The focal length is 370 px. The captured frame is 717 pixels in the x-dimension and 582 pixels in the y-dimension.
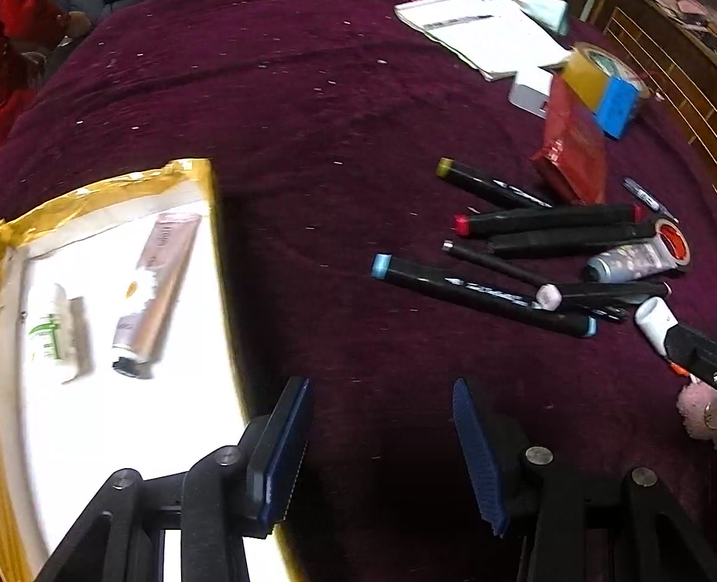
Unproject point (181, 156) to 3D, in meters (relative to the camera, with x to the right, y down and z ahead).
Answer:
(-0.136, -0.102, 0.246)

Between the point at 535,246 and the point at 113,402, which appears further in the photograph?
the point at 535,246

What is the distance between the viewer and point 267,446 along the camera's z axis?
0.079m

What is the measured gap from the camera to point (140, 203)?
20.2cm

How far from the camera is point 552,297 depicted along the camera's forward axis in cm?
18.4

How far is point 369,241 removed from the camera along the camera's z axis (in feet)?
0.735

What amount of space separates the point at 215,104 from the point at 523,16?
1.392 ft

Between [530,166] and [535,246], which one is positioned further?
[530,166]

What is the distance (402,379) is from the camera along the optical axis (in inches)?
7.49

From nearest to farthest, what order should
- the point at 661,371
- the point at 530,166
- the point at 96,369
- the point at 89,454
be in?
the point at 89,454 < the point at 96,369 < the point at 661,371 < the point at 530,166

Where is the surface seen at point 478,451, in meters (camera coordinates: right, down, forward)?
(0.031, 0.042, 0.085)

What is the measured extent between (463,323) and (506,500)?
14.6 cm

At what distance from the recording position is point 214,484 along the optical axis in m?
0.065

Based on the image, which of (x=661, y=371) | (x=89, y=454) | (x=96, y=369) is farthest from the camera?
(x=661, y=371)

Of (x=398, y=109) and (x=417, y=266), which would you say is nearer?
(x=417, y=266)

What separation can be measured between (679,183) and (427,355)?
1.225 ft

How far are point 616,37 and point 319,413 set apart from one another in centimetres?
141.1

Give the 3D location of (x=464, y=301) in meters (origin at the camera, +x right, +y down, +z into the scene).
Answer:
(0.060, 0.006, 0.203)

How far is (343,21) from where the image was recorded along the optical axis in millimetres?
349

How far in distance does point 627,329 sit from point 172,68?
1.558 feet

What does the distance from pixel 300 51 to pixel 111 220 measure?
0.247 metres

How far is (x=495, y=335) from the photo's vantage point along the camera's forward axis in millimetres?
203

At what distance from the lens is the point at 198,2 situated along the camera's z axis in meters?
0.383
